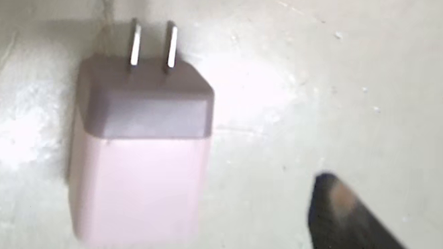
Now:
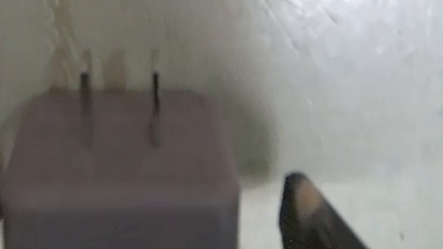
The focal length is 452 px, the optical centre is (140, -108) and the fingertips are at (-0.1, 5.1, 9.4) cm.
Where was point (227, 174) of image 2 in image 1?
[211, 91]
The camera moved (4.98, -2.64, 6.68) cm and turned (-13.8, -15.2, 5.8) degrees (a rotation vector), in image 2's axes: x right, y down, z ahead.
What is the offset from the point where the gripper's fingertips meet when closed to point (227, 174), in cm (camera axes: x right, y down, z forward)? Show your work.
Match in image 1: (211, 91)
Lens distortion: small
Without the rotation = (211, 91) rotated by (13.8, 15.2, -5.8) degrees = (348, -32)
Disparity in y = -32 - 174 = -206 px
Pixels from centre = -32 - (-108) = 76 px
Depth = (focal length × move down - pixels from centre × move ahead) / disparity = (452 × (-2.64) - 76 × 6.68) / (-206) = (-1193.28 - 507.68) / (-206) = -1700.96 / (-206) = 8.3 cm
Right of the camera ≈ 1.6 cm
Down from the camera ≈ 4.8 cm
From the fingertips = (right, down, depth) - fingertips = (1.6, 4.8, 8.3) - (-0.1, 5.1, 9.4) = (1.7, -0.3, -1.1) cm
Would closing now pinch that exact spot? yes
